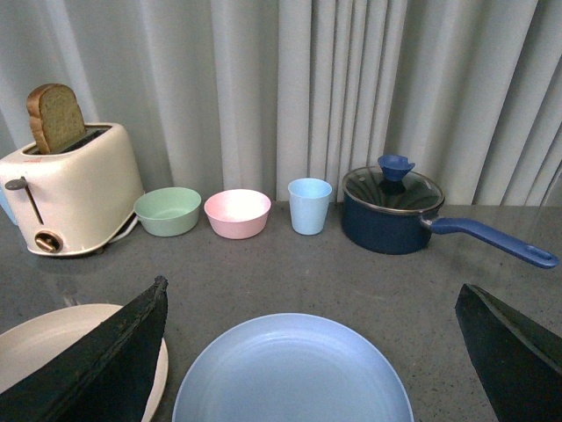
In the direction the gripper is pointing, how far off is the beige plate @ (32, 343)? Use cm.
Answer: 19 centimeters
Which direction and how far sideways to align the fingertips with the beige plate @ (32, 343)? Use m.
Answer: left: 0.29 meters
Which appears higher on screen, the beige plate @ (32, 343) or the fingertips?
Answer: the fingertips
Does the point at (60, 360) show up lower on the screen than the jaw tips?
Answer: yes
